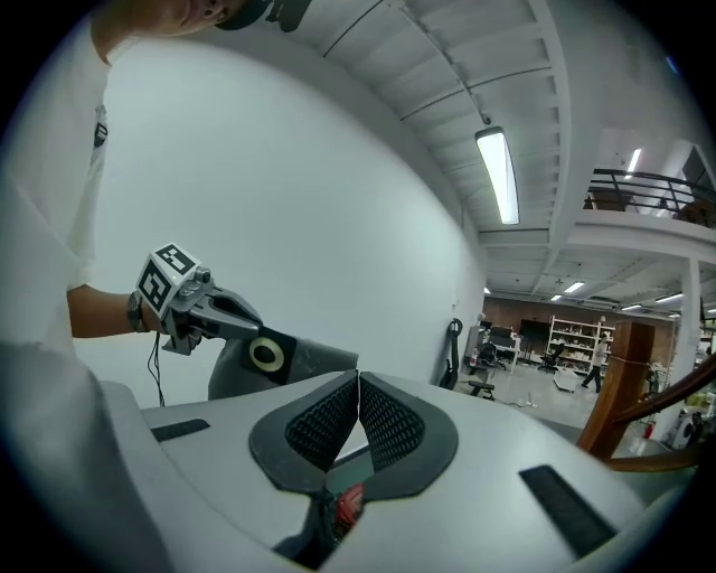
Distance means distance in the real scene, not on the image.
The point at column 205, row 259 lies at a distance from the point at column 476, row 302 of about 122.4 in.
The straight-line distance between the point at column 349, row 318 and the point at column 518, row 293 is 262.0 in.
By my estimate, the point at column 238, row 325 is 8.0 in from the camera.
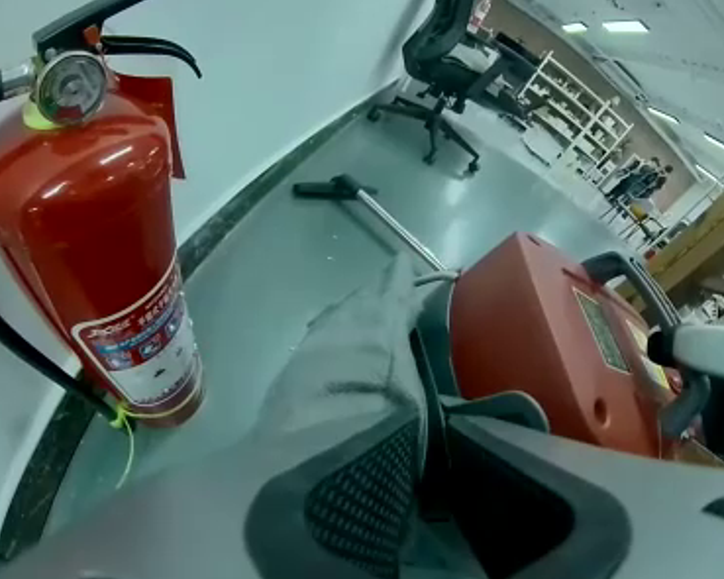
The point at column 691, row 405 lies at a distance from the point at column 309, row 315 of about 22.2 in.
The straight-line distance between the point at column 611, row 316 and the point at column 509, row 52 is 49.8 in.
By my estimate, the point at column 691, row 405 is 3.7 in from the camera.
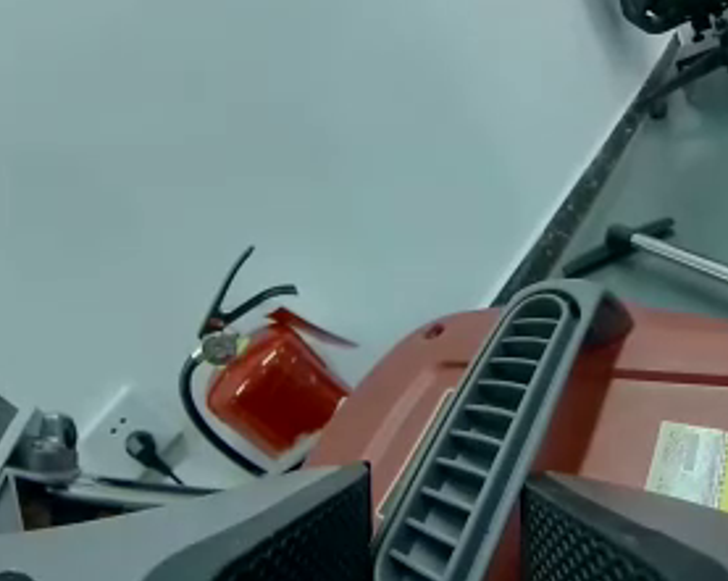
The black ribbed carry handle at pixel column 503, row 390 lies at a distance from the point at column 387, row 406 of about 3.1 in.
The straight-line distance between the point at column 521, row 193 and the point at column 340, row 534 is 32.3 in.
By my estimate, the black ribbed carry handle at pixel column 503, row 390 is 4.2 in from the camera.
